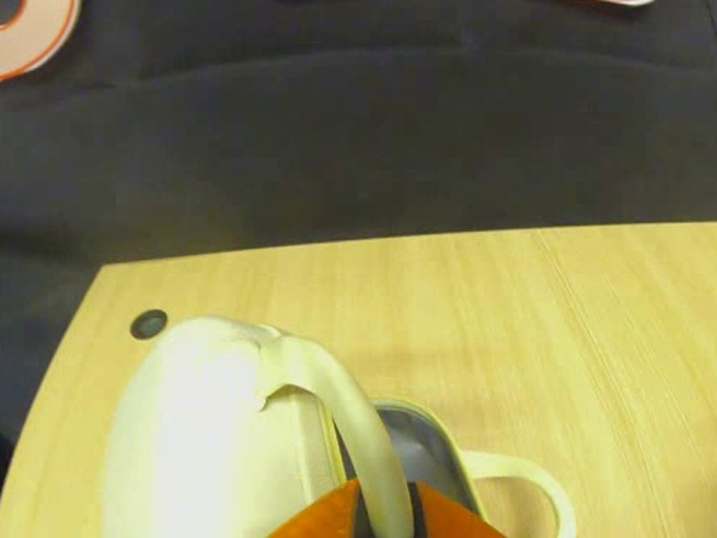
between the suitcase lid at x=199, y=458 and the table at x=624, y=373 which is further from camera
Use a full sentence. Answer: When the suitcase lid at x=199, y=458 and the table at x=624, y=373 are compared by camera distance, the farther is the table.
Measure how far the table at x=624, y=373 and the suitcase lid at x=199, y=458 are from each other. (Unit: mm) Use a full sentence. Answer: The distance of the table at x=624, y=373 from the suitcase lid at x=199, y=458 is about 459 mm.
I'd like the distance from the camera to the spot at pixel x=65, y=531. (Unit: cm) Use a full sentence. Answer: The range from the camera to the spot at pixel x=65, y=531 is 33.1 cm.
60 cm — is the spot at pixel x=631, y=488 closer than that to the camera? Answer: yes
